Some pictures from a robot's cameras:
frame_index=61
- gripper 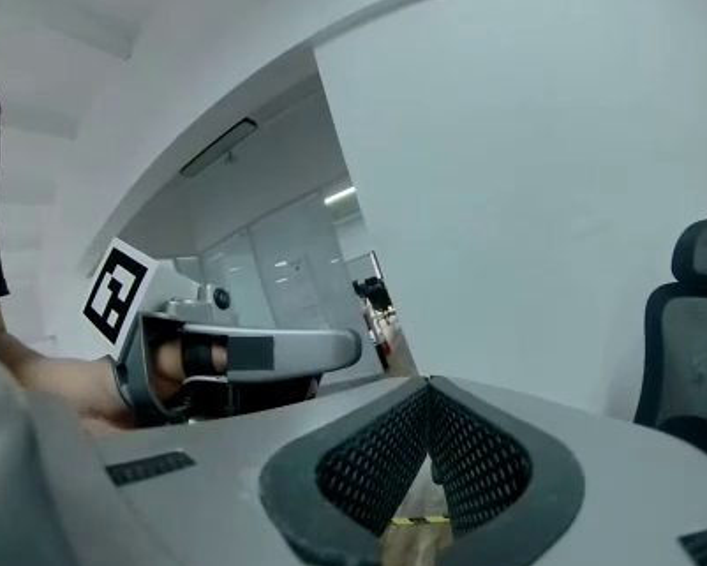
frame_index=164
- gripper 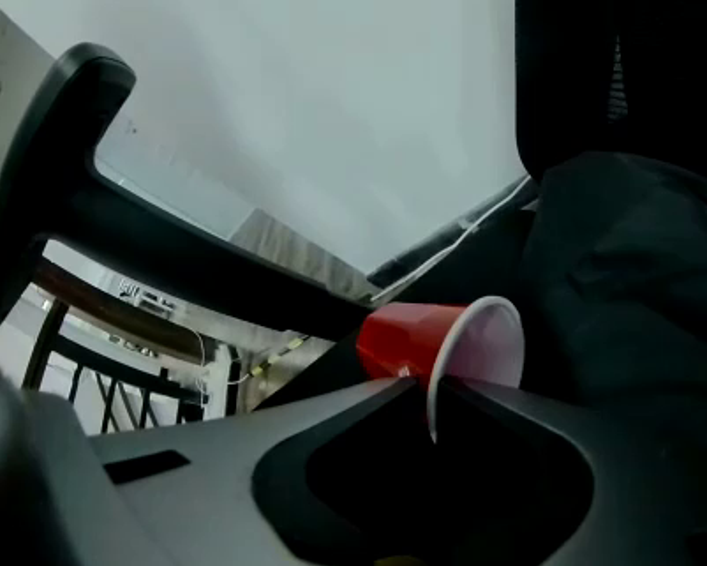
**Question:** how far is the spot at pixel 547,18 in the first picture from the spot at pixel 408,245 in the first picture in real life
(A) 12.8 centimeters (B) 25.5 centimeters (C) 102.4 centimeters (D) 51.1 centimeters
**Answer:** C

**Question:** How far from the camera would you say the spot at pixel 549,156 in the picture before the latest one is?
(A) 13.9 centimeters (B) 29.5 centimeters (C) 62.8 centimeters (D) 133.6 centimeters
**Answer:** C

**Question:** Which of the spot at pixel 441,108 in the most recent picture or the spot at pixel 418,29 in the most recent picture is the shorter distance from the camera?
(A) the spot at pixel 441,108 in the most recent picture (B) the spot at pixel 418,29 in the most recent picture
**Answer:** B

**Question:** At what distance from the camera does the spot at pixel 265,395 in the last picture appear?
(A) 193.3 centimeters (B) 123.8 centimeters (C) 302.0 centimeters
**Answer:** B

